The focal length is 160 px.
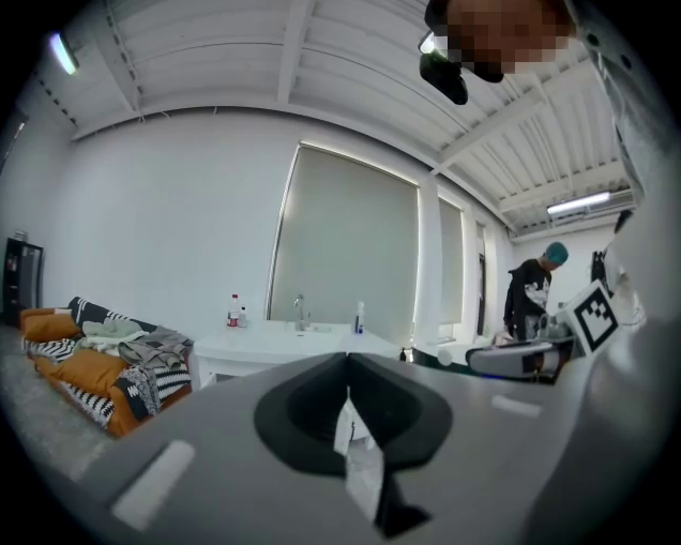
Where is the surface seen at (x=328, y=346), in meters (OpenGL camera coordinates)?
(-0.064, -0.384, -0.792)

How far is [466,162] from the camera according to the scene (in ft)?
5.31

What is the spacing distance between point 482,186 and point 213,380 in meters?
3.72

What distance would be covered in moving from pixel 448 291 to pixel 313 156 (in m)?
2.29

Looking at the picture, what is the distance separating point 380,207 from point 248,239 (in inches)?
51.67

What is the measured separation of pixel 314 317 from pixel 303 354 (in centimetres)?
68.6

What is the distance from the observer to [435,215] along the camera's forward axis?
174.4 centimetres

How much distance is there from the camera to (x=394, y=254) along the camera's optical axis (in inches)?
64.78

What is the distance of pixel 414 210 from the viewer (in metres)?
1.81

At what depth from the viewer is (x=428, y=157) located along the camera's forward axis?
59.75 inches

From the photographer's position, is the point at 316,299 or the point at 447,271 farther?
the point at 447,271

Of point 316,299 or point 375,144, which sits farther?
point 375,144

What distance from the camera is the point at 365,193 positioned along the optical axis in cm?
158.2

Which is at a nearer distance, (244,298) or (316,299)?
(244,298)

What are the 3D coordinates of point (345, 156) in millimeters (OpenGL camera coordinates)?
(51, 1253, -1525)

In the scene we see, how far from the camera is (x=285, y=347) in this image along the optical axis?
697mm

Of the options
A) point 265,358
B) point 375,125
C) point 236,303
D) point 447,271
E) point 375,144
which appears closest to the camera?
point 265,358

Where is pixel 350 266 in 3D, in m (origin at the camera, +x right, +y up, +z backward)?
(0.093, 0.059, -1.465)

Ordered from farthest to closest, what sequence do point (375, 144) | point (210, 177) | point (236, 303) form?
point (375, 144) > point (210, 177) > point (236, 303)

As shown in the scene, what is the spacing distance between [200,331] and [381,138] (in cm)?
234.3

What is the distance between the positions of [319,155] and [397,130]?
938 millimetres

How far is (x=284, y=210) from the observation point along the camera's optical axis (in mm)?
1301

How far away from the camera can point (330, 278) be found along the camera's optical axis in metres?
1.39
